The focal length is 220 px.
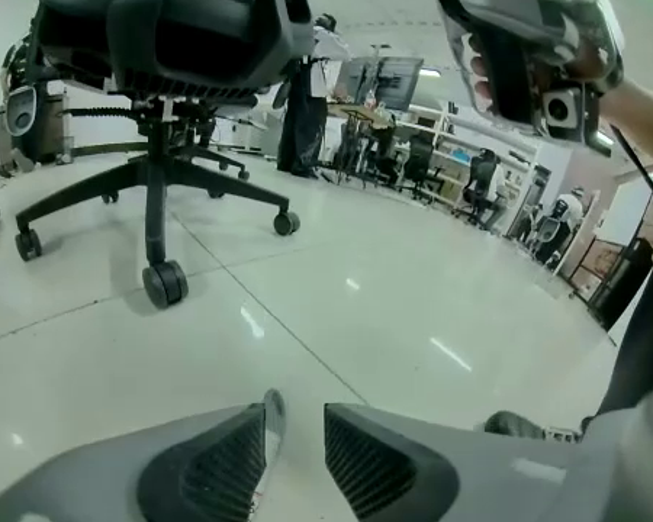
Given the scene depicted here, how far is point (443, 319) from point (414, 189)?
3.57 meters

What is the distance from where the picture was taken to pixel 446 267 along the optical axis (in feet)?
2.63

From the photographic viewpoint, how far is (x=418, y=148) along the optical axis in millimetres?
3299

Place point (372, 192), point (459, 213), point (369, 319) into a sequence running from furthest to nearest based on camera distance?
point (459, 213)
point (372, 192)
point (369, 319)

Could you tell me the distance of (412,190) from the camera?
358.0 cm

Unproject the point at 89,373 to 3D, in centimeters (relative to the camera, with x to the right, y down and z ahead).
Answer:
(-25.0, 11.0, 13.0)

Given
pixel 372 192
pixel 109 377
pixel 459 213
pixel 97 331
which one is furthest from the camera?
pixel 459 213

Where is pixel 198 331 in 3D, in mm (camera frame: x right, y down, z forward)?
(-162, 86, 238)

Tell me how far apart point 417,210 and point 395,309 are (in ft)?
6.36

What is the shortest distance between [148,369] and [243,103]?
119.3 centimetres

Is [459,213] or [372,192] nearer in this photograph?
[372,192]

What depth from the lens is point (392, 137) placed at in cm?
342.6

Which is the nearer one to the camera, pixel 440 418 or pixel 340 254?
pixel 440 418

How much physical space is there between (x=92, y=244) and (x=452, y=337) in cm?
79.2

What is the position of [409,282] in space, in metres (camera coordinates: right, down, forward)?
(0.219, 0.051, 0.569)

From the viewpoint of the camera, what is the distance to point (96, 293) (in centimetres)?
22.3

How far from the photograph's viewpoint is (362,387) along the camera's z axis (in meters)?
0.24

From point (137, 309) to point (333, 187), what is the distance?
175.1cm

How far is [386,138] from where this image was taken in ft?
11.21

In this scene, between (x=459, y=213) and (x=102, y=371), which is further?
(x=459, y=213)

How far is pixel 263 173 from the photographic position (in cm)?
166.6

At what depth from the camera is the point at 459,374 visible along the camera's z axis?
31.6cm

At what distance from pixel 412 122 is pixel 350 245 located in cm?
545.0
